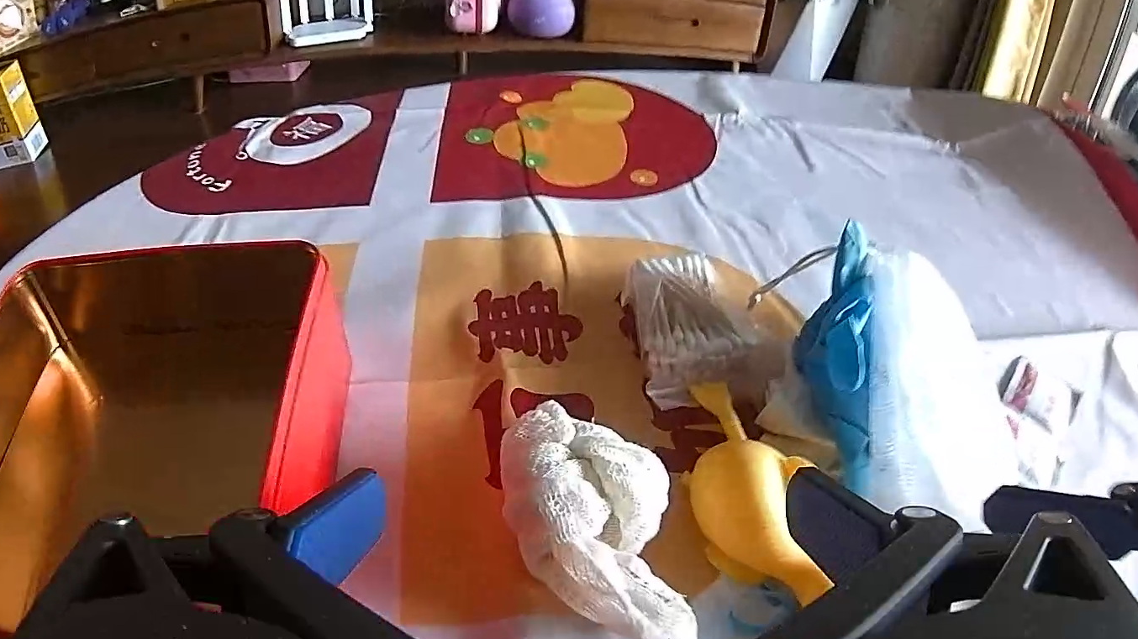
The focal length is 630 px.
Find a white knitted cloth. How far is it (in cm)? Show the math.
Position in the image: (595, 504)
Edge pixels: (517, 544), (664, 515)
Size in the image = √((664 - 517)² + (544 - 515)²) = 150 px
Actual size ≈ 5.1 cm
Distance from the camera = focal length × actual size / size in the image = 630 × 5.1 / 150 = 21.4 cm
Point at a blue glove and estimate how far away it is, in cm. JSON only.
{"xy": [839, 353], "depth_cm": 23.8}
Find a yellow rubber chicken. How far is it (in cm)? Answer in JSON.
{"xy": [750, 504], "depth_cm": 21.5}
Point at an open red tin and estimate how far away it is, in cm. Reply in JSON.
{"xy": [133, 386], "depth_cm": 25.7}
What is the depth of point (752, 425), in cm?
27.1
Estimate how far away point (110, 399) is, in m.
0.250
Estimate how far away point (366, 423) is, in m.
0.264
